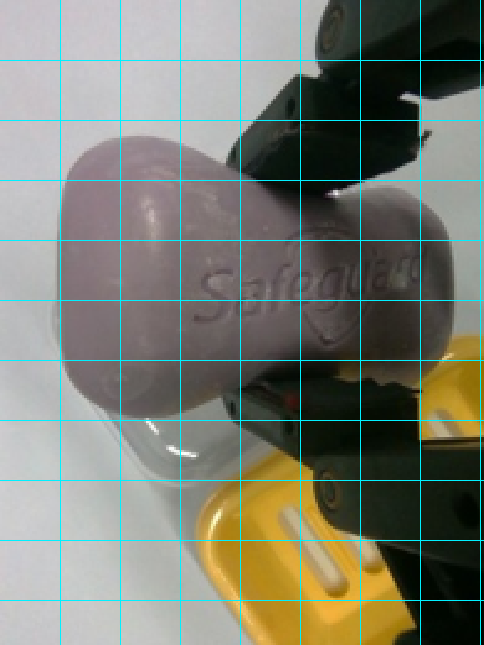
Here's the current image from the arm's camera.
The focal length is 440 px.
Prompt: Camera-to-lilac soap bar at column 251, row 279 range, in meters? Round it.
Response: 0.08 meters

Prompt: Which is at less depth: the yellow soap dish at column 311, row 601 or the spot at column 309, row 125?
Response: the spot at column 309, row 125

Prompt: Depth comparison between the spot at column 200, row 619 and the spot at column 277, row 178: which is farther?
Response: the spot at column 200, row 619

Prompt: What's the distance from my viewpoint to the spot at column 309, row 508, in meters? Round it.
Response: 0.17 meters

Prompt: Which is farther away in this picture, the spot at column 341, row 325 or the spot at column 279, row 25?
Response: the spot at column 279, row 25

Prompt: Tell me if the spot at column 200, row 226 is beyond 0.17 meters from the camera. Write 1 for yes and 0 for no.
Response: 0

